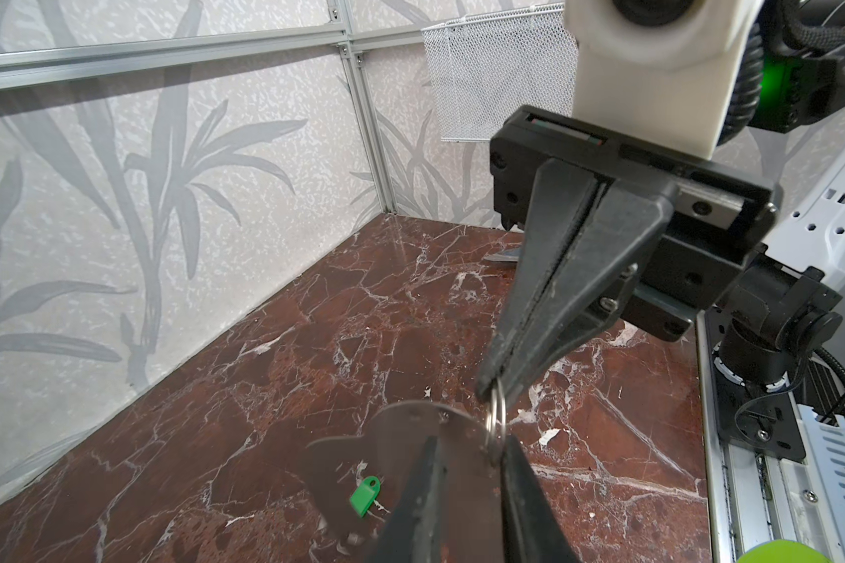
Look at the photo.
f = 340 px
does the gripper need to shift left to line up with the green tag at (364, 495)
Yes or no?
Yes
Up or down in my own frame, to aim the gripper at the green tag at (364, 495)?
Down
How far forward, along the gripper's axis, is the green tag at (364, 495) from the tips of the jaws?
14.9 centimetres
